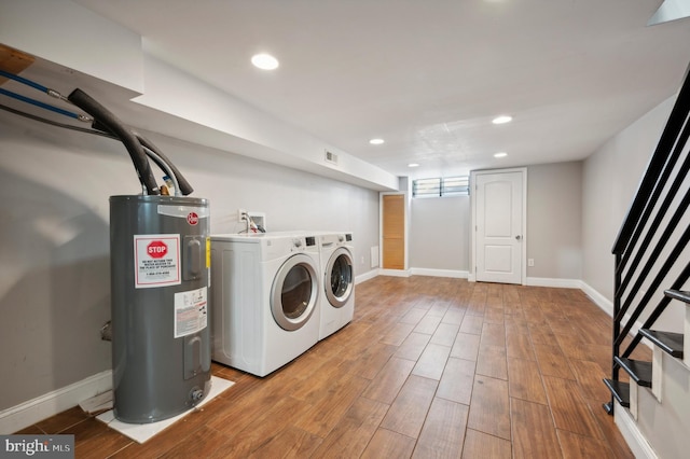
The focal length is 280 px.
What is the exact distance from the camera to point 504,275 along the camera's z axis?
4965mm

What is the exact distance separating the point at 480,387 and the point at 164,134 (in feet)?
9.30

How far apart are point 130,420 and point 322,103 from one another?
2349 mm

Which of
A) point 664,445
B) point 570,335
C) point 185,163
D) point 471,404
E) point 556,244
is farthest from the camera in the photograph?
point 556,244

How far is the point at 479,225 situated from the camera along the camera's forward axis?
203 inches

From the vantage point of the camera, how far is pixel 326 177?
4098mm

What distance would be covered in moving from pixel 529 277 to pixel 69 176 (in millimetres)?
5819

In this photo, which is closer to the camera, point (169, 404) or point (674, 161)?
point (674, 161)

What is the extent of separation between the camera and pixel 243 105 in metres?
2.22

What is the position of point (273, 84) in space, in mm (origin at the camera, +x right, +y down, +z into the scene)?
(-492, -995, 1946)

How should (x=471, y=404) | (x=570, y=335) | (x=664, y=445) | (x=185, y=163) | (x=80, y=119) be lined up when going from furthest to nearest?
(x=570, y=335), (x=185, y=163), (x=471, y=404), (x=80, y=119), (x=664, y=445)

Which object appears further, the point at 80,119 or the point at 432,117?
the point at 432,117

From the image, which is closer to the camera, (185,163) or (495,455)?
(495,455)

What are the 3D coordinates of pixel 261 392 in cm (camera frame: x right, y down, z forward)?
(-53, 104, 180)

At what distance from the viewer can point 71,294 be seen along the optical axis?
1.66 meters

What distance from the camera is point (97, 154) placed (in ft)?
5.78

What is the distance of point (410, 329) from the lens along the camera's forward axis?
9.47 feet

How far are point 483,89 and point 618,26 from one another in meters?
0.74

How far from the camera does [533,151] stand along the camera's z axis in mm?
3812

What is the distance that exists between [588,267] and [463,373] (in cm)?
344

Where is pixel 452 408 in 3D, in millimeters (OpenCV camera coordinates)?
(623, 1043, 1648)

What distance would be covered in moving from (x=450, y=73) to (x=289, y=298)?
196 centimetres

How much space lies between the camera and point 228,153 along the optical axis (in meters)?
2.61
